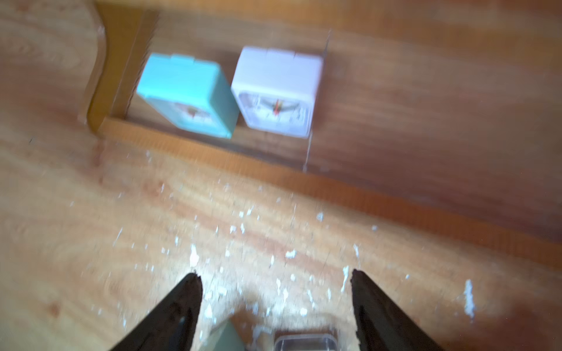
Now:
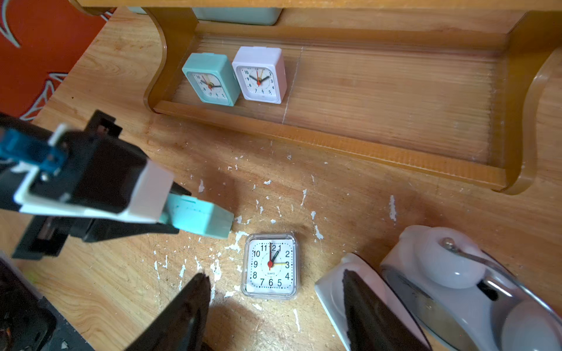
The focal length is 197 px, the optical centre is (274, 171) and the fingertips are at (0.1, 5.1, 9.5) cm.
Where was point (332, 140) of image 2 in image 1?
[392, 208]
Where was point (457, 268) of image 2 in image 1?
out of view
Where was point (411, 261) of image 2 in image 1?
out of view
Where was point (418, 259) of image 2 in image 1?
out of view
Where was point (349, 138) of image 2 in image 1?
[416, 202]
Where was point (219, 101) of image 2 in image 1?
[208, 129]
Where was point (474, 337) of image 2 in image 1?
out of view
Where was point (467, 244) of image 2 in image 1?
out of view
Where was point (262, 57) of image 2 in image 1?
[288, 76]
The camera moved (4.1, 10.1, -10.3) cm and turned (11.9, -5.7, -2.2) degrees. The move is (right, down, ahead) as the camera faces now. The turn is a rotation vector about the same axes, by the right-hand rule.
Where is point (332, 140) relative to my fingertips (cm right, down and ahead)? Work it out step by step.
Same point in image 1: (392, 208)
Lens distortion: small
Without the rotation = (392, 208) rotated by (-11.9, 5.7, 2.2) degrees = (428, 263)
Shift in y = 263 - 140 = 123 px
Pixels from centre = 263 - 171 = 92 px
Depth = (focal length * move down - pixels from centre * move ahead) / shift = (197 * 10.1 - 92 * (-10.3)) / 123 = (1989.7 - (-947.6)) / 123 = 2937.3 / 123 = 23.9 cm
Right of the camera ~ 6.9 cm
Down from the camera ~ -3.4 cm
From the fingertips = (right, down, depth) - fingertips = (6.9, -3.4, 23.9) - (0.1, 5.1, 9.5) = (6.8, -8.5, 14.4) cm
Between the fingers? no
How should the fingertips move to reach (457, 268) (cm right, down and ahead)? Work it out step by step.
Same point in image 1: out of view, so can't triangulate
Depth ~ 12.1 cm
Right of the camera ~ 11.3 cm
Down from the camera ~ 5.6 cm
From the fingertips = (right, down, depth) - fingertips = (11.3, 5.6, 12.1) - (0.1, 5.1, 9.5) = (11.2, 0.5, 2.6) cm
Between the fingers? no
